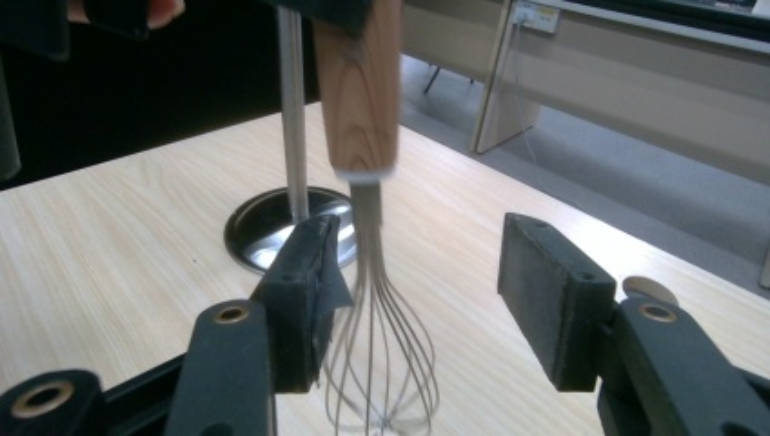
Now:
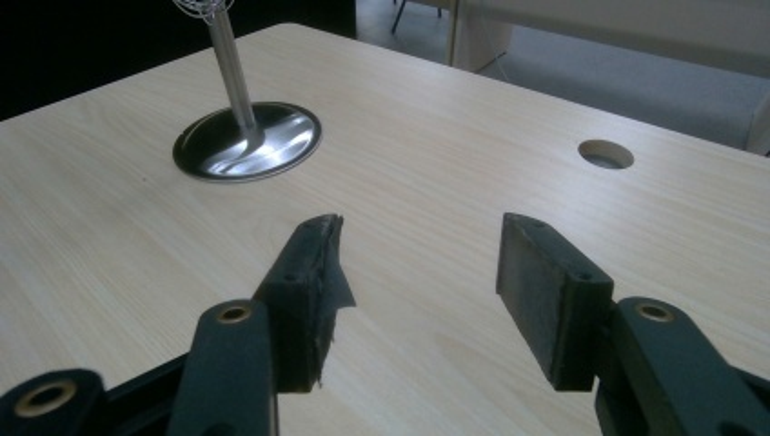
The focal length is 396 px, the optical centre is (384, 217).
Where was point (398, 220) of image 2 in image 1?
[443, 348]
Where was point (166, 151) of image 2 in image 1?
[218, 231]
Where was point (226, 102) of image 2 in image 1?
[280, 181]
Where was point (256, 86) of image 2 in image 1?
[308, 167]
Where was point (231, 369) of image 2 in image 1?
on the gripper
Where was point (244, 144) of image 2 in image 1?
hidden
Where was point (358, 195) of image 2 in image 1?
[403, 311]
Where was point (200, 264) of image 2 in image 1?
hidden
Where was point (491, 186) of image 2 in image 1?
hidden
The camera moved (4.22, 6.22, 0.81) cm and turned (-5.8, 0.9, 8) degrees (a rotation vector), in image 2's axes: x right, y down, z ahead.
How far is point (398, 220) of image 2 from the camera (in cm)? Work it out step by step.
In image 1: (443, 348)
Lens distortion: small
Without the rotation = (443, 348) rotated by (5.8, -0.9, -8) degrees = (450, 296)
Shift in y = 296 - 220 = 76 px
Pixels from centre = 296 - 217 = 79 px
Depth = (focal length · move down - pixels from centre · move ahead) / shift = (396 · 6.22 - 79 · 0.81) / 76 = (2463.12 - 63.99) / 76 = 2399.13 / 76 = 31.6 cm
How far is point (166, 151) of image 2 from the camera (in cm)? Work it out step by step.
In image 1: (218, 231)
Lens distortion: small
Without the rotation = (218, 231) rotated by (5.8, -0.9, -8) degrees = (212, 215)
Shift in y = 215 - 151 = 64 px
Pixels from centre = 215 - 217 = -2 px
Depth = (focal length · move down - pixels from centre · move ahead) / shift = (396 · 6.22 - (-2) · 0.81) / 64 = (2463.12 - (-1.62)) / 64 = 2464.74 / 64 = 38.5 cm
